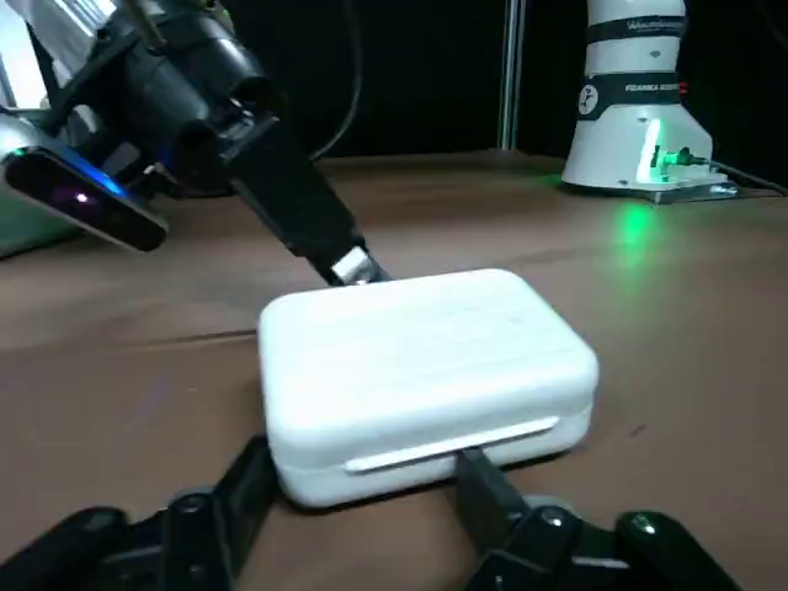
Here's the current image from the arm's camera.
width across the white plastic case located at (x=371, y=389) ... 11 cm
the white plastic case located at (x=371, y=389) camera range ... 14 cm
